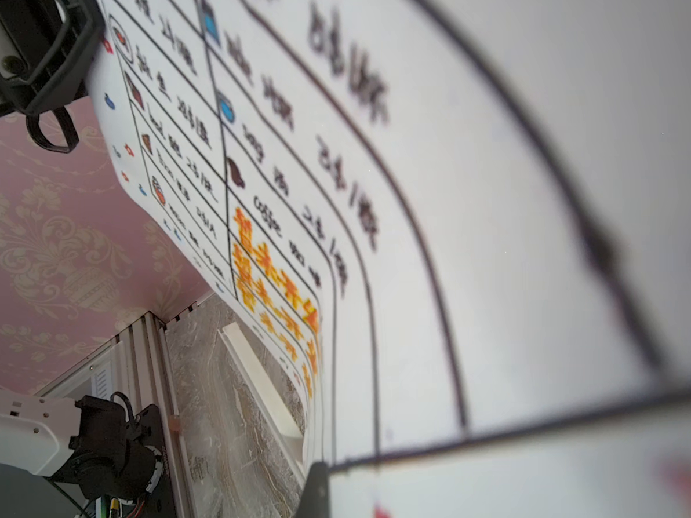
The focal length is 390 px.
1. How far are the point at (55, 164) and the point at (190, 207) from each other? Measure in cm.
58.4 cm
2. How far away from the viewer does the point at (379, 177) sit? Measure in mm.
51 mm
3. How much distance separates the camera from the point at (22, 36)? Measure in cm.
15.7 cm
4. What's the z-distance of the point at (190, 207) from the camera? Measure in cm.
14.5 cm
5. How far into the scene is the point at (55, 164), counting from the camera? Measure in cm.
57.1 cm
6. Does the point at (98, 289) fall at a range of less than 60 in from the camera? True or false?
True
